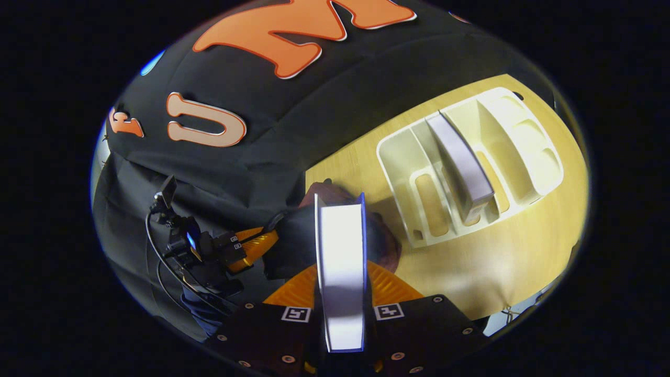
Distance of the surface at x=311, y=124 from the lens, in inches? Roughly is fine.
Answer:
about 19 inches
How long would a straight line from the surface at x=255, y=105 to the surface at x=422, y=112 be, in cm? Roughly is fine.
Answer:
about 52 centimetres
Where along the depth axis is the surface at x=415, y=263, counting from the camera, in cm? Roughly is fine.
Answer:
about 37 centimetres
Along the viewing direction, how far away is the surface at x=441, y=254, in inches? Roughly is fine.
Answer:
about 13 inches
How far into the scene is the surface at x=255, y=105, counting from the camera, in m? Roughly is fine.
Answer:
about 0.34 metres
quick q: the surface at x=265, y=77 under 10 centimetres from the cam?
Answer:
no
